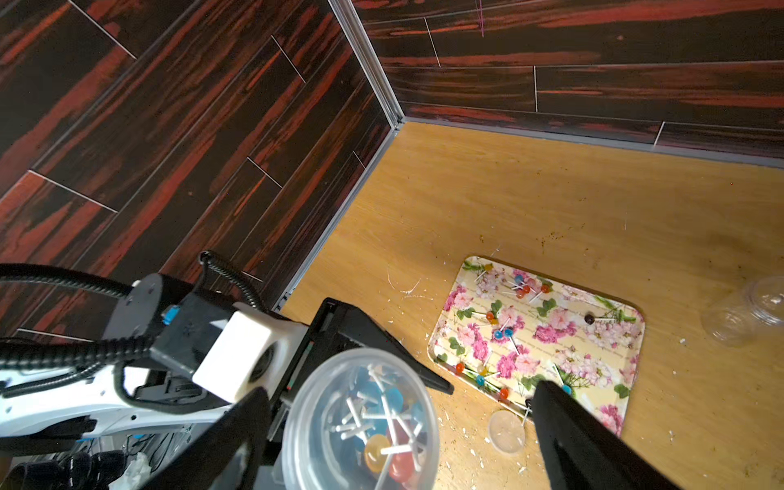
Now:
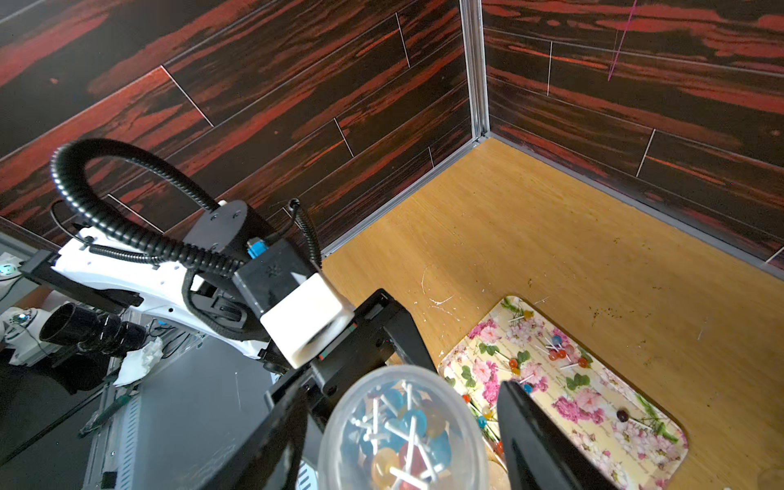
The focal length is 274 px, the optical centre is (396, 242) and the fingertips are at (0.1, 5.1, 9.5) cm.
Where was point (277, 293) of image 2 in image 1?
[201, 348]
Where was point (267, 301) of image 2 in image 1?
[193, 359]
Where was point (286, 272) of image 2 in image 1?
[204, 324]
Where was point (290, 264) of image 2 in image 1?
[206, 315]
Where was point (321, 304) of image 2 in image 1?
[250, 337]
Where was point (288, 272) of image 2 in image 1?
[207, 323]
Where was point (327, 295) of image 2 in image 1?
[254, 327]
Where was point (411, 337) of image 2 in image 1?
[367, 329]
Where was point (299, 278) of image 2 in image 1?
[220, 324]
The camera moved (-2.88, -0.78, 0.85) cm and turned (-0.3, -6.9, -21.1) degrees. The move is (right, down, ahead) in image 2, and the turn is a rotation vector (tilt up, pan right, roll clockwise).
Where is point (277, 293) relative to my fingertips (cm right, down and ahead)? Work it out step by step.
Match in image 1: (201, 348)
Lens distortion: small
Corrected for the turn = (201, 348) rotated by (0.3, 6.9, 21.1) degrees = (225, 273)
Parallax in x = 225 - 277 = -52 px
Pixels from centre = 225 - 396 = -171 px
Depth = (focal length * move right - pixels from centre * move ahead) / parallax = (274 * (-2.88) - (-171) * 0.85) / (-52) = (-789.12 - (-145.35)) / (-52) = -643.77 / (-52) = 12.4 cm
Right of the camera ~ -5.4 cm
Down from the camera ~ 2.1 cm
Offset = (right, down, depth) - fingertips = (-5.4, 2.1, 12.4) - (0.1, 5.1, 9.5) = (-5.5, -3.0, 2.9) cm
Would the fingertips close on that exact spot? no
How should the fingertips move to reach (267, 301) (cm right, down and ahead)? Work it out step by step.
Match in image 1: (193, 359)
Lens distortion: small
Corrected for the turn = (193, 359) rotated by (0.3, 6.9, 21.1) degrees = (215, 279)
Parallax in x = 215 - 267 = -52 px
Pixels from centre = 215 - 396 = -181 px
Depth = (focal length * move right - pixels from centre * move ahead) / parallax = (274 * (-2.88) - (-181) * 0.85) / (-52) = (-789.12 - (-153.85)) / (-52) = -635.27 / (-52) = 12.2 cm
Right of the camera ~ -5.8 cm
Down from the camera ~ 2.4 cm
Offset = (right, down, depth) - fingertips = (-5.8, 2.4, 12.2) - (0.1, 5.1, 9.5) = (-5.9, -2.7, 2.7) cm
Would the fingertips close on that exact spot? no
